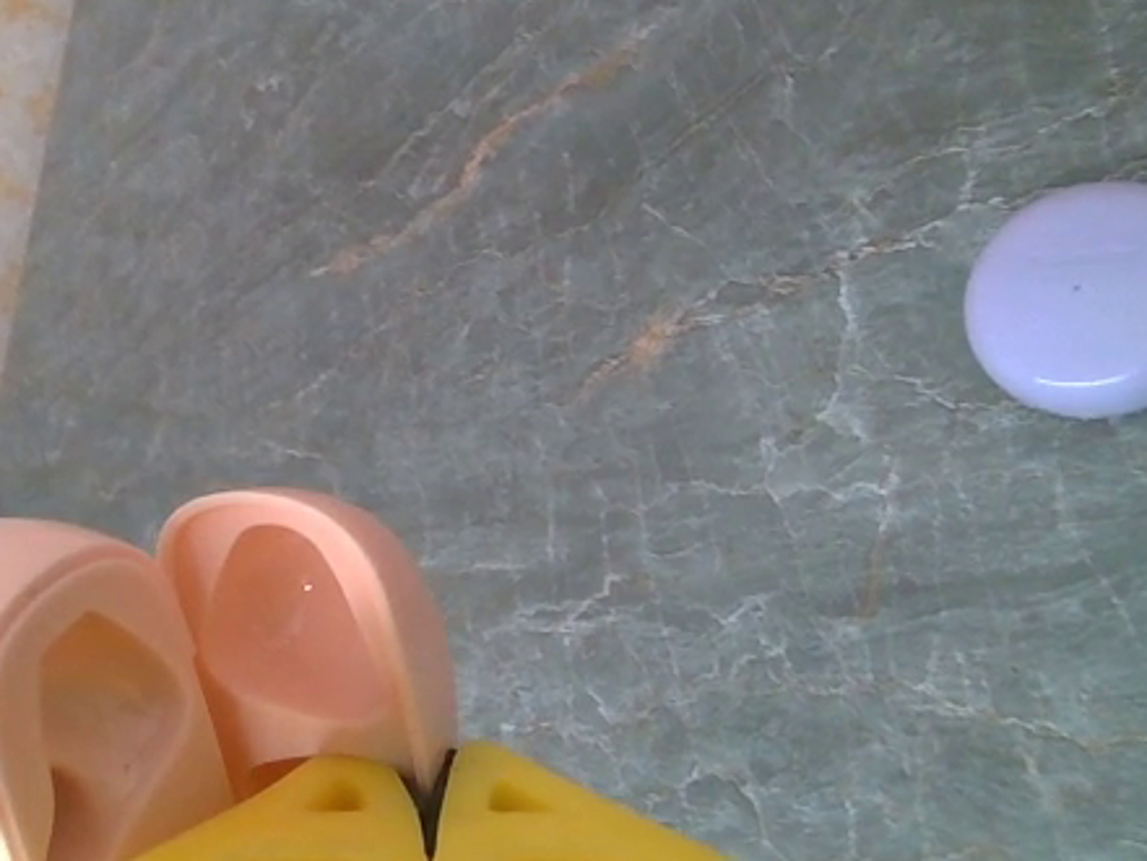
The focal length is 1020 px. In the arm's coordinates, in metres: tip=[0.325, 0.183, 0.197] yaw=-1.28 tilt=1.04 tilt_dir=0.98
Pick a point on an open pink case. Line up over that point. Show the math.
Open pink case: at (118, 714)
Going straight down, the gripper lands at: (441, 798)
Offset right in the picture ≈ -0.007 m
Offset up in the picture ≈ 0.007 m
Picture right, in the arm's axes = (cos(yaw), sin(yaw)) = (cos(-1.28), sin(-1.28)) = (0.287, -0.958)
Picture up, in the arm's axes = (-sin(yaw), cos(yaw)) = (0.958, 0.287)
Move = offset right × picture right + offset up × picture up = -0.007 × (0.287, -0.958) + 0.007 × (0.958, 0.287) = (0.005, 0.009) m
New position = tip + move = (0.325, 0.183) + (0.005, 0.009) = (0.330, 0.192) m
Distance to move = √(0.005² + 0.009²) = 0.010 m
Lined up before moving (within 0.02 m)? 0.010 < 0.02, so yes
